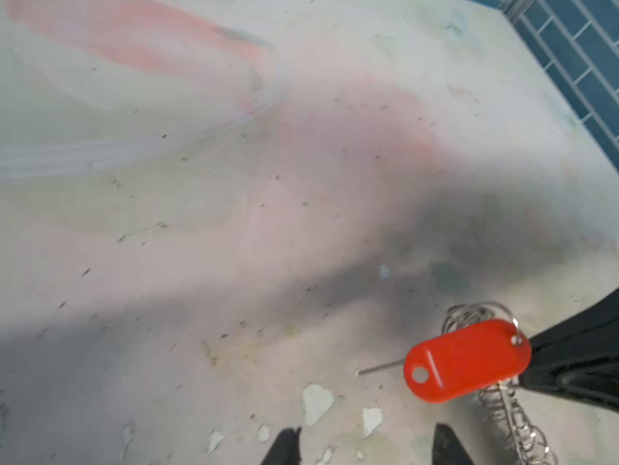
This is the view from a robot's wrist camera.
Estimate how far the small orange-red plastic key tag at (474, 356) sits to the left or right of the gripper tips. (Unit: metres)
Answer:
My estimate is 0.037 metres to the right.
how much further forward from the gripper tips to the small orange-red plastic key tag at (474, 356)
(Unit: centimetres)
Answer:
About 3.2 centimetres, forward only.
